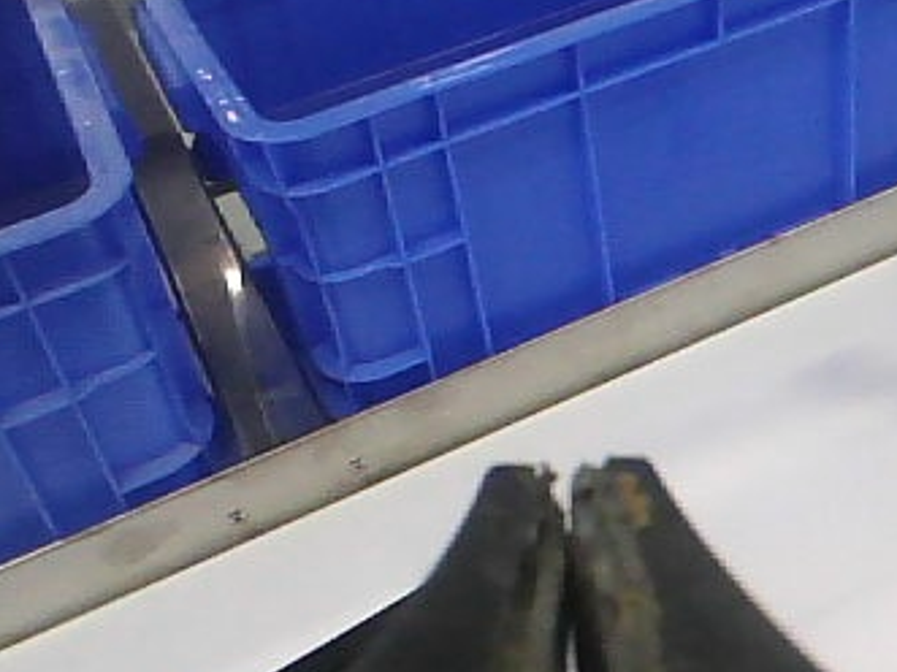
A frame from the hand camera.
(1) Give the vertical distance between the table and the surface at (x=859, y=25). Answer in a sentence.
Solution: Its height is 5.2 inches.
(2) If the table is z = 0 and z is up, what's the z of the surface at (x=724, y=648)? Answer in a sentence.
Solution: It's 11.9 inches up.
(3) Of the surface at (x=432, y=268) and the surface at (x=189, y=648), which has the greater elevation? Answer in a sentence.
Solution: It's the surface at (x=432, y=268).
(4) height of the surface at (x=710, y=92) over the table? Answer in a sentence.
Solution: It's 5.0 inches up.
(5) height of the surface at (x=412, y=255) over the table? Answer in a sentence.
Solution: Its height is 4.1 inches.
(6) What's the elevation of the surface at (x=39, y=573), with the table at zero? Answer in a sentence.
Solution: It's 1.1 inches up.
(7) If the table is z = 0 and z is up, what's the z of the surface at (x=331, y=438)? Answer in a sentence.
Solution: It's 1.2 inches up.
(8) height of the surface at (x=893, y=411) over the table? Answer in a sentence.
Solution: Its height is 0.0 inches.
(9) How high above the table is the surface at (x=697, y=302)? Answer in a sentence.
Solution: It's 0.8 inches up.
